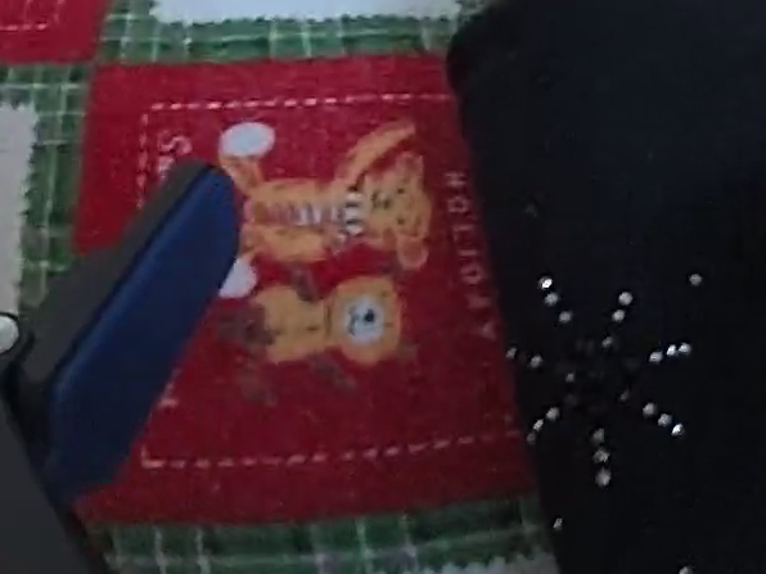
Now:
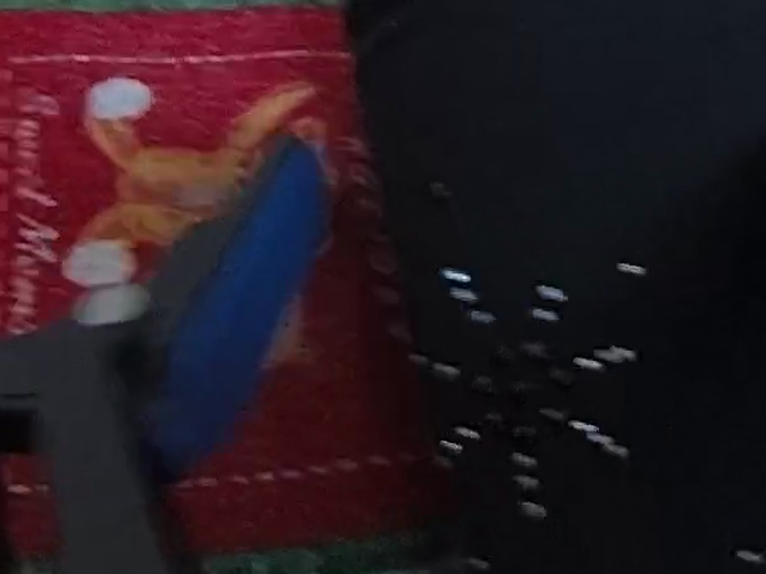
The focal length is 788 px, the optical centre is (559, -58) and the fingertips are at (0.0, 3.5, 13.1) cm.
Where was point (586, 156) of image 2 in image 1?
[653, 184]
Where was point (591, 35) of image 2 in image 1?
[660, 79]
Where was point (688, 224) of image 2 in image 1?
[760, 239]
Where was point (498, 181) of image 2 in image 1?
[575, 205]
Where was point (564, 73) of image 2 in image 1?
[636, 113]
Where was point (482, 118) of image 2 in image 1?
[563, 152]
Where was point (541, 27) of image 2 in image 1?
[616, 73]
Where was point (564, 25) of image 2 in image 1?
[636, 70]
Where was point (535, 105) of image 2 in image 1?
[609, 141]
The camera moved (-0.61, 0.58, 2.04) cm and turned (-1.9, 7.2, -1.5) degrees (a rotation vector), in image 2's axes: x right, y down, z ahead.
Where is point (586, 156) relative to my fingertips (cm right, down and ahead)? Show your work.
Match in image 1: (653, 184)
Lens distortion: too large to triangulate
Estimated depth ≈ 11.8 cm
Right of the camera = (x - centre x) * depth / focal length = (586 - 559) * 11.8 / 788 = 0.4 cm
Down from the camera = (y - centre y) * depth / focal length = (156 - (-58)) * 11.8 / 788 = 3.2 cm
Offset = (right, down, depth) - fingertips = (0.4, 3.2, 11.8) - (0.0, 3.5, 13.1) = (0.4, -0.3, -1.3) cm
If I closed now, would that point be between the fingertips? yes
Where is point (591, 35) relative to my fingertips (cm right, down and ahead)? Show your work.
Match in image 1: (660, 79)
Lens distortion: small
With the camera's turn undone = (660, 79) rotated by (1.9, -7.2, 1.5) degrees = (557, 53)
Parallax in x = 557 - 591 = -34 px
Pixels from centre = 557 - 559 = -2 px
Depth = (focal length * move right - pixels from centre * move ahead) / parallax = (788 * (-0.61) - (-2) * 2.04) / (-34) = (-480.68 - (-4.08)) / (-34) = -476.6 / (-34) = 14.0 cm
Right of the camera = (x - centre x) * depth / focal length = (591 - 559) * 14.0 / 788 = 0.6 cm
Down from the camera = (y - centre y) * depth / focal length = (35 - (-58)) * 14.0 / 788 = 1.7 cm
Offset = (right, down, depth) - fingertips = (0.6, 1.7, 14.0) - (0.0, 3.5, 13.1) = (0.6, -1.8, 0.9) cm
If I closed now, would that point be between the fingertips? maybe
